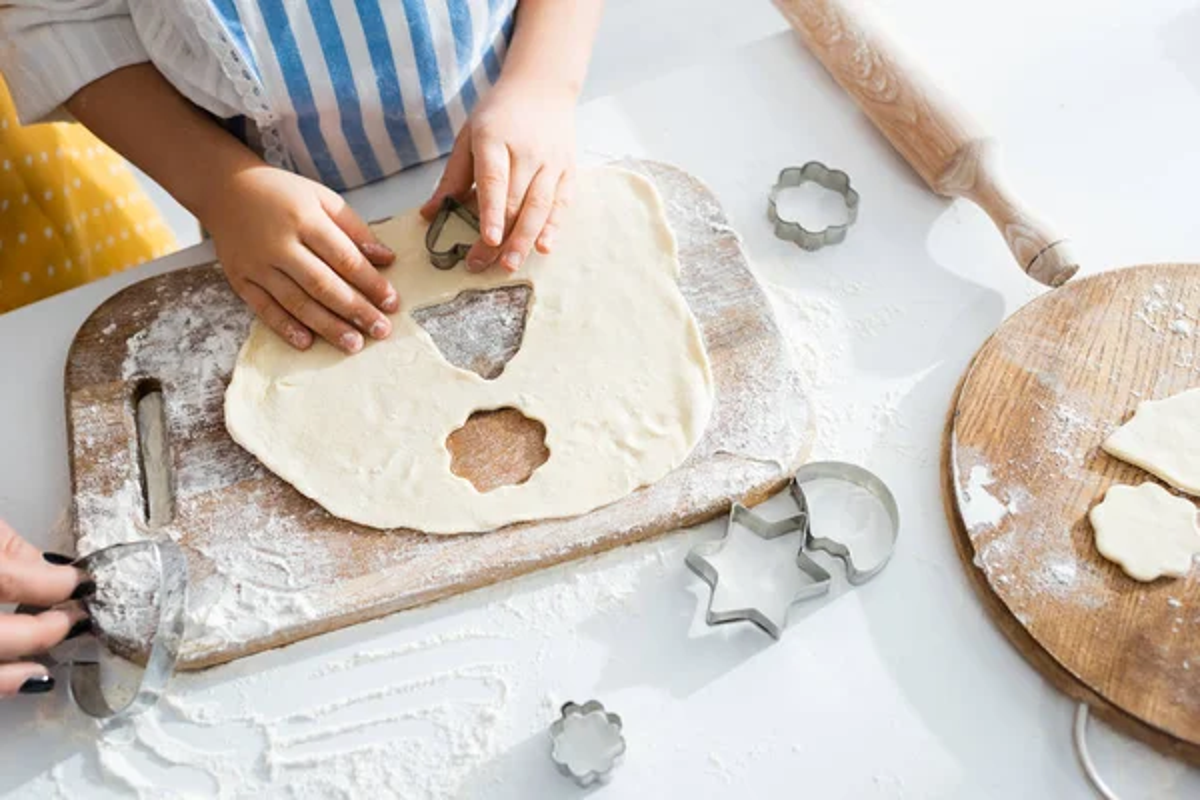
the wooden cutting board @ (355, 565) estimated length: 39.8 centimeters.
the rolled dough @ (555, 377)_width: 25.2 centimeters.
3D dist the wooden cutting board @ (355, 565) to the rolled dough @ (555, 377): 15.3 centimeters.
